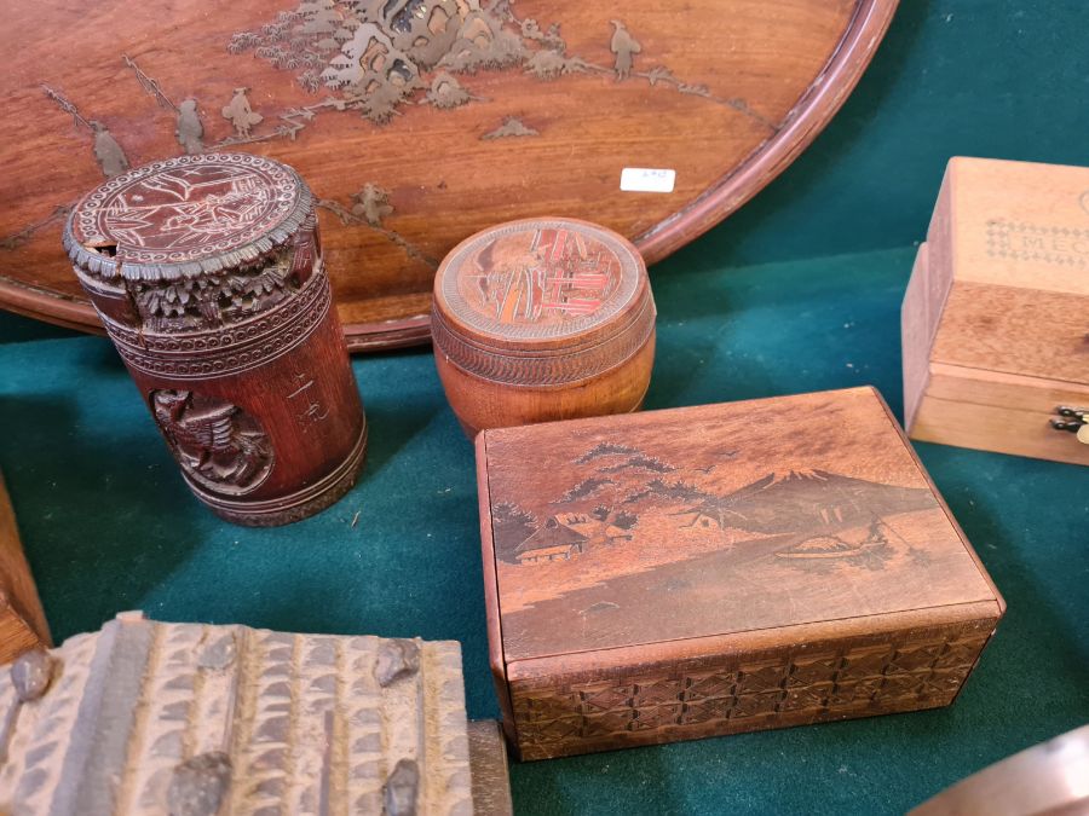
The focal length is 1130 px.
1. Ignore everything else; how wide is the round carved wooden box at <228, 328>?
77 mm.
2. the round carved wooden box at <228, 328> vs the rectangular carved wooden box at <720, 573>, which is bigger irl
The rectangular carved wooden box.
3. the depth at the round carved wooden box at <228, 328>?
387 mm.
4. what depth is the round box lid at <188, 216> at
394 mm.
5. Estimate the actual length of the round box lid at <188, 216>.
87 mm.
